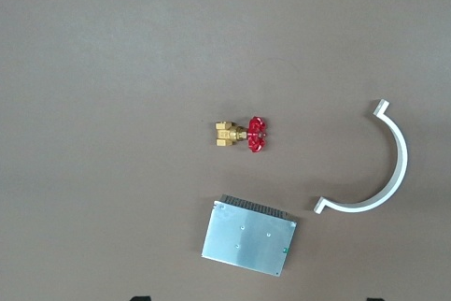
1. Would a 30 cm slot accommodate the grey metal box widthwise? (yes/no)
yes
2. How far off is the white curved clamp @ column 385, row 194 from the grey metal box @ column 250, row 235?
21.7 cm
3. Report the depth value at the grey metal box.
56.1 cm
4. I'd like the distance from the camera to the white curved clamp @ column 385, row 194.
55.8 cm
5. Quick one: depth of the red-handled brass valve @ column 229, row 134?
53.4 cm
